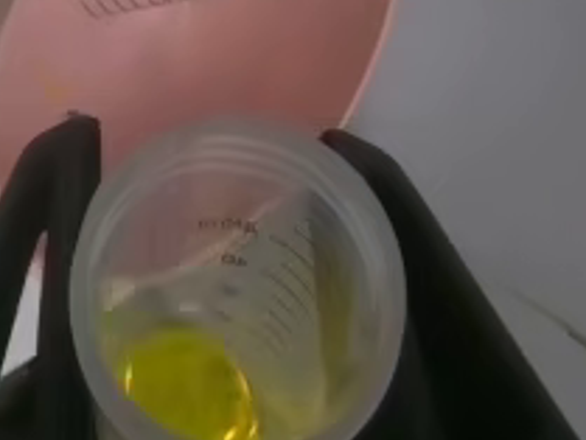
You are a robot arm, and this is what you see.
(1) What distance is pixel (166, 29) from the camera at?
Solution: Looking through the camera, pixel (166, 29) is about 31.5 centimetres away.
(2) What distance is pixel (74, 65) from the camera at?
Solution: Looking through the camera, pixel (74, 65) is about 30.1 centimetres away.
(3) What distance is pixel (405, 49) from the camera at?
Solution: Looking through the camera, pixel (405, 49) is about 40.6 centimetres away.
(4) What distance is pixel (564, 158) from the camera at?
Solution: Looking through the camera, pixel (564, 158) is about 37.5 centimetres away.
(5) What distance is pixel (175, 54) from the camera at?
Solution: Looking through the camera, pixel (175, 54) is about 31.8 centimetres away.
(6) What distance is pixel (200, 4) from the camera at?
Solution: Looking through the camera, pixel (200, 4) is about 31.3 centimetres away.
